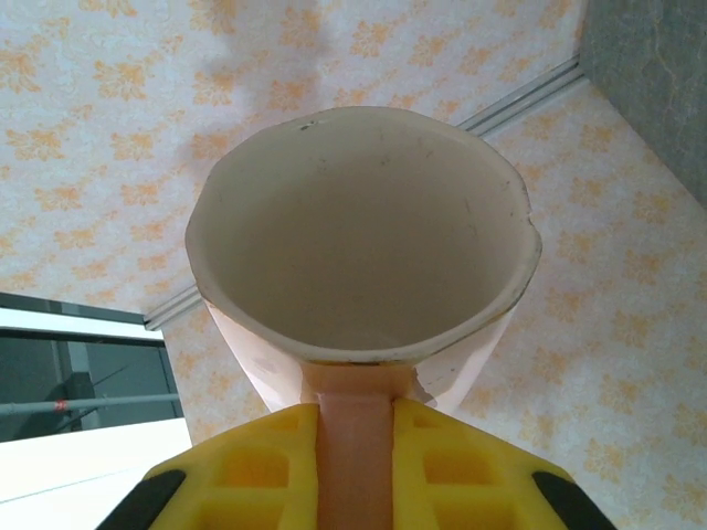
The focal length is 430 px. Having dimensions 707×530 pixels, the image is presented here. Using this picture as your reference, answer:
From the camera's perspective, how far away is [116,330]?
7.285ft

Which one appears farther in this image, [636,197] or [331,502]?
[636,197]

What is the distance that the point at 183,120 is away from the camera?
520 mm

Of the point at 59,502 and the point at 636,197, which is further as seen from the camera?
the point at 59,502

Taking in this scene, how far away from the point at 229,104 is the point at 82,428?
8.073ft

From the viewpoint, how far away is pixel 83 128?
47.3 cm

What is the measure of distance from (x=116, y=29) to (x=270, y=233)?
394mm

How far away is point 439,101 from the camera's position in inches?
26.82

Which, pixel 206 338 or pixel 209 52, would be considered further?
pixel 206 338

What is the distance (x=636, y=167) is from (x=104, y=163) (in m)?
0.764

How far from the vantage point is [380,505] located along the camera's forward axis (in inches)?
2.89

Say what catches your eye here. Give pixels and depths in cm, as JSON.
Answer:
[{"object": "mug", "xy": [365, 254], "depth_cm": 14.8}]

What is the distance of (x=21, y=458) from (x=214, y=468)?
2327 millimetres

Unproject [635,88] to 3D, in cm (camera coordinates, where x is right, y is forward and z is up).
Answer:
(37.9, 58.3, 23.6)

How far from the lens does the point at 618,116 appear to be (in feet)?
2.285

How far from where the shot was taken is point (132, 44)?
418 mm

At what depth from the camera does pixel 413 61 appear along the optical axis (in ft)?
1.915

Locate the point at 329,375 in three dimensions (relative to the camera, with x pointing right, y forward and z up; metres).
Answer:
(-0.005, 0.080, -0.021)
